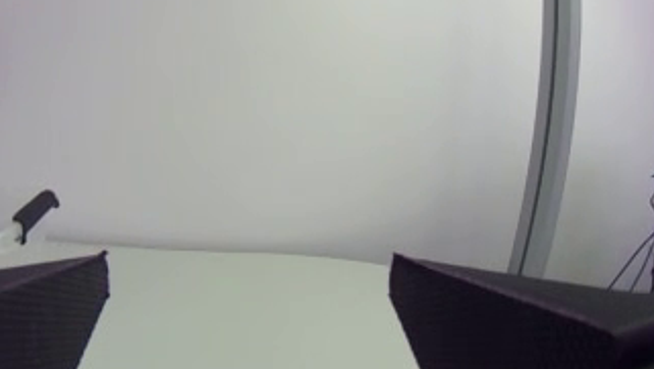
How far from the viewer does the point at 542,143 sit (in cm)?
70.2

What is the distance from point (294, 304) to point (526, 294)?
1.985 feet

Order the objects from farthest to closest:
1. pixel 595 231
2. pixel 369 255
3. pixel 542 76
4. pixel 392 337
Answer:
pixel 595 231 → pixel 369 255 → pixel 542 76 → pixel 392 337

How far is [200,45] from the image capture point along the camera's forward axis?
73.7 cm

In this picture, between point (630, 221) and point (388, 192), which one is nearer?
point (388, 192)

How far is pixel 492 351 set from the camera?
3.10 inches

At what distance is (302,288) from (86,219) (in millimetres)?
408

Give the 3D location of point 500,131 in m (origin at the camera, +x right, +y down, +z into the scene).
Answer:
(0.370, -0.105, 0.934)

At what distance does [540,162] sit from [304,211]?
43.1 cm

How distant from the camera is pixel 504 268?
1.03 metres

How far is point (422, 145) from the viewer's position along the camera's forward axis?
891 millimetres

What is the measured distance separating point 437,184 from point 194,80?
20.07 inches

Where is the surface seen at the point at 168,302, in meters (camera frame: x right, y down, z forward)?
(-0.215, 0.167, 0.601)

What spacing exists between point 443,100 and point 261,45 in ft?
1.20

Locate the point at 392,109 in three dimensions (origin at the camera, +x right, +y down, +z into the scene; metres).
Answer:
(0.124, -0.139, 0.856)

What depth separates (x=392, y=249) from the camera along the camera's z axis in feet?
3.05

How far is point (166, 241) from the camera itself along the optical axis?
2.640ft

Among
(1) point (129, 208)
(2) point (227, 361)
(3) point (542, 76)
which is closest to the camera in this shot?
(2) point (227, 361)

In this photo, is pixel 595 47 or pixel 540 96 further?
pixel 595 47

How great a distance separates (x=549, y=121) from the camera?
2.258 ft

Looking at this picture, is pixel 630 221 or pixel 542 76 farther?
pixel 630 221

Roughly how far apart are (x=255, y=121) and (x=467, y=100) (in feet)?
1.40

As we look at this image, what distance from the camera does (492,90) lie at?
2.972 feet
